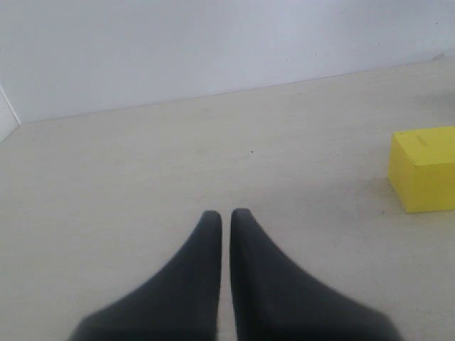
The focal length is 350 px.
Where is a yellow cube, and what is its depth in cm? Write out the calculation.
Pixel: (422, 153)
Endpoints: (421, 129), (421, 211)
Size in the image = 211 - 129 = 82 px
True size ≈ 8.2 cm
Depth = focal length × true size / size in the image = 350 × 8.2 / 82 = 35.0 cm
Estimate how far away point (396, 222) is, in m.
0.34
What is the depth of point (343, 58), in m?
0.64
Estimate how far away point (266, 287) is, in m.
0.07
